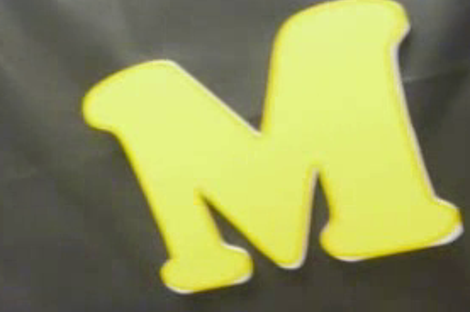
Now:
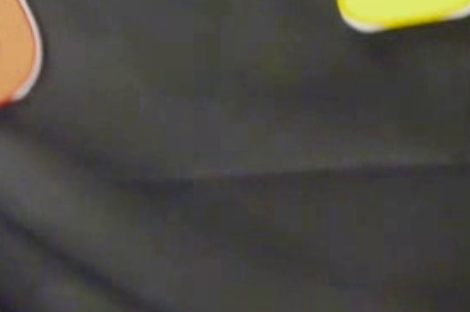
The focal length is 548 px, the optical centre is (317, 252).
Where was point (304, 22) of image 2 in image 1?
[145, 282]
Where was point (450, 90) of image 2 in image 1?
out of view
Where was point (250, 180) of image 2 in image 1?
out of view
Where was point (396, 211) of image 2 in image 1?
out of view
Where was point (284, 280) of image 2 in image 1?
out of view
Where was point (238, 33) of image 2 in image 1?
[103, 285]
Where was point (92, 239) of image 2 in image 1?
out of view
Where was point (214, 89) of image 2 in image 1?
out of view
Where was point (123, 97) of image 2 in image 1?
out of view
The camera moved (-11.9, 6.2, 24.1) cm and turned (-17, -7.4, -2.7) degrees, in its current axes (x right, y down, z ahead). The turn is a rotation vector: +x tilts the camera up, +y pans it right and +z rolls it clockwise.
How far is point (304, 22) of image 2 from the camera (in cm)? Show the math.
In image 1: (145, 282)
Lens distortion: too large to triangulate
Depth: about 43.6 cm
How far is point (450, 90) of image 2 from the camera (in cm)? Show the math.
In image 1: out of view, so can't triangulate
Depth: about 45.2 cm
